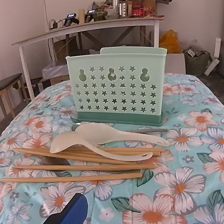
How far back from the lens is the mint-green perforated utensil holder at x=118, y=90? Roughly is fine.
33 cm.
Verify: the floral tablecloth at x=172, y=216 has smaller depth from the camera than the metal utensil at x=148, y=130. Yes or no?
Yes.
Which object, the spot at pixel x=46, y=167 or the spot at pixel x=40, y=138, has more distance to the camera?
The spot at pixel x=40, y=138.
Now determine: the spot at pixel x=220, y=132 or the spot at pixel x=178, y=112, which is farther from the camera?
The spot at pixel x=178, y=112.
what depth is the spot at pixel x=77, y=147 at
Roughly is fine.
30 cm.
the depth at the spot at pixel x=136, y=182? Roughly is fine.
22 cm.
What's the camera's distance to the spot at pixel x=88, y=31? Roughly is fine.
216 cm.
